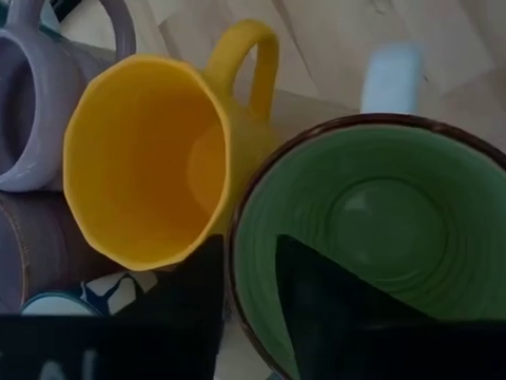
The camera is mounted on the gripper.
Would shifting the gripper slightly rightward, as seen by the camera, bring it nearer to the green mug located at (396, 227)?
Yes
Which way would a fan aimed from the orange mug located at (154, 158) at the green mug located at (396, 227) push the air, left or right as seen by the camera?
Right
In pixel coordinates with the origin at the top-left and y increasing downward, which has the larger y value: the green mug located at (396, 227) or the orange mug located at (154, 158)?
The green mug
